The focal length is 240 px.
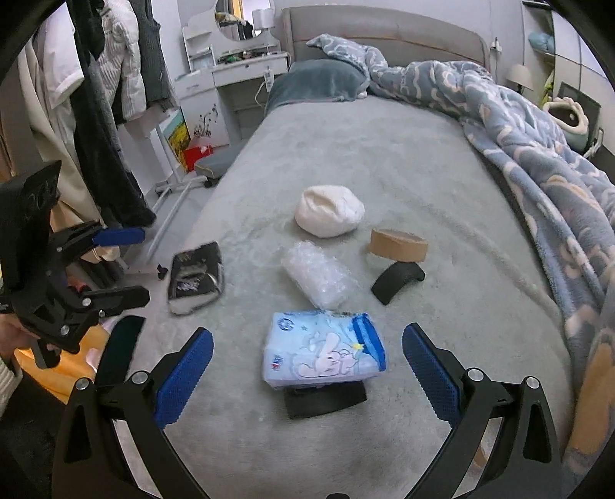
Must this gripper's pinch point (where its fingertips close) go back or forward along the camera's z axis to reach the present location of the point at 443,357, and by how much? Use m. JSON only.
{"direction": "back", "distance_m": 0.055}

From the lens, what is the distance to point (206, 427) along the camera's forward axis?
0.124m

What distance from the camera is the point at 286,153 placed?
1.314ft

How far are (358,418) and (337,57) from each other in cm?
127.3

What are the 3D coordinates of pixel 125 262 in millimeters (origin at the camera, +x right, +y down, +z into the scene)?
(-771, 18, 786)

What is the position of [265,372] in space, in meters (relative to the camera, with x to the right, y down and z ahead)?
(-0.025, 0.067, 0.127)

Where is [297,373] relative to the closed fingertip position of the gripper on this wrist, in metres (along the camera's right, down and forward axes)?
(-0.007, 0.029, -0.006)

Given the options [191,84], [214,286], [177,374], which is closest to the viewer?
[177,374]

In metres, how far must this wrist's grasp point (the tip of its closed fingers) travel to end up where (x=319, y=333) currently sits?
0.026

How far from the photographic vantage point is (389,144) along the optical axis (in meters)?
0.403

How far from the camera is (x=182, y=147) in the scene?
51.62 inches

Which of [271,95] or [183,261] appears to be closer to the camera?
[183,261]

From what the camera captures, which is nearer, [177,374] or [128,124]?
[177,374]

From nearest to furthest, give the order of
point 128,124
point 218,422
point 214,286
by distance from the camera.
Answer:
point 218,422, point 214,286, point 128,124

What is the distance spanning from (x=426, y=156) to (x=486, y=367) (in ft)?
1.218

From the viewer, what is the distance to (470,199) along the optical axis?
10.69 inches

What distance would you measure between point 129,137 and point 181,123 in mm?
487

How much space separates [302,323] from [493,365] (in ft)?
0.525

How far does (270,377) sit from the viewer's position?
123mm

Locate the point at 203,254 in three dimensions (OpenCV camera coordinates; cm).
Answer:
(-10.4, -0.4, 22.1)

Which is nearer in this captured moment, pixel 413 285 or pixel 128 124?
pixel 413 285

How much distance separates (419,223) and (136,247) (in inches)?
46.50

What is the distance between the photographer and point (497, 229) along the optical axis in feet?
0.746

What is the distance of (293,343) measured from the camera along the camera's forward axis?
0.470 ft

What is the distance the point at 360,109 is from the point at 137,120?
100.8 centimetres

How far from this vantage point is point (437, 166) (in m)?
0.338

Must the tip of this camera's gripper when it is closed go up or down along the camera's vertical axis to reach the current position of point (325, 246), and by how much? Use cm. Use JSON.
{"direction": "up", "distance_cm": 4.8}
